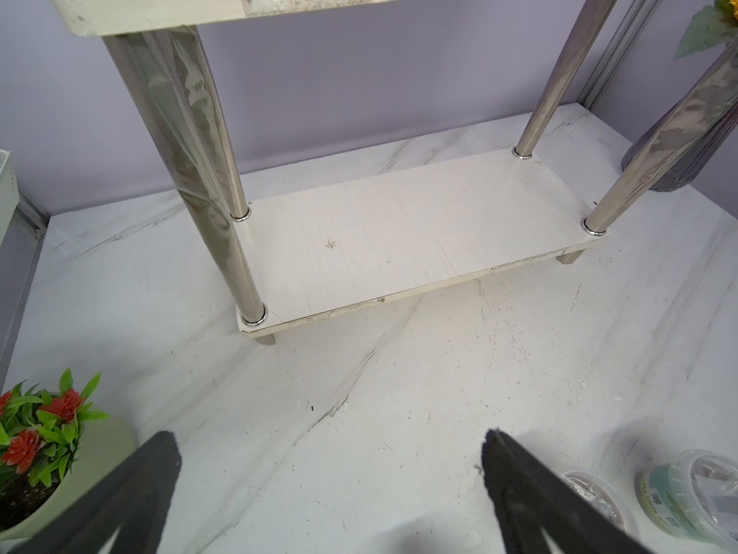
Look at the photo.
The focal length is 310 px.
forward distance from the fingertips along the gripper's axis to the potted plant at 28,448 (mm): 93
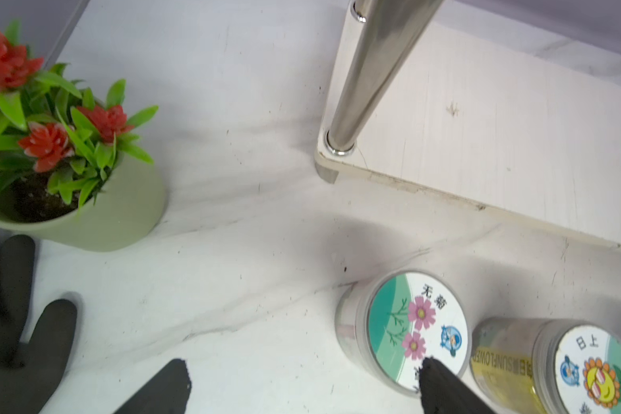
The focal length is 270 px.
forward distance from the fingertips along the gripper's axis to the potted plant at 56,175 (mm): 98
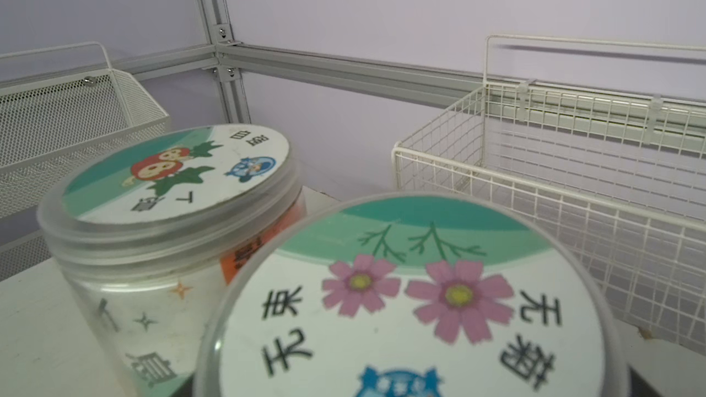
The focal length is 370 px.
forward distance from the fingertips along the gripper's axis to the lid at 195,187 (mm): 43
